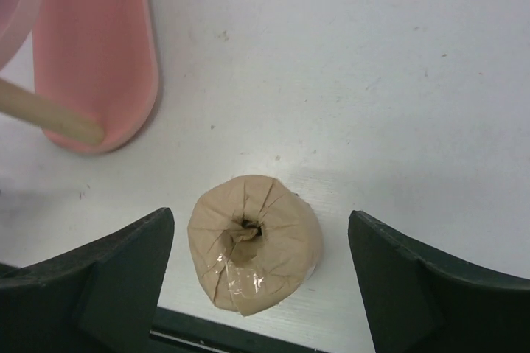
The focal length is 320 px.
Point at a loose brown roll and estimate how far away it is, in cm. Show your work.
Location: (266, 258)
Edges: (224, 183), (282, 299)
Apparent size = sqrt((282 - 224)**2 + (299 - 183)**2) = 130 px
Real size ~ 10.0 cm
Depth = focal length * real size / apparent size = 320 * 10.0 / 130 = 24.6 cm
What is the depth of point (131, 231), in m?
0.111
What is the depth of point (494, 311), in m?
0.056
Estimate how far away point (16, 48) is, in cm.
24.9
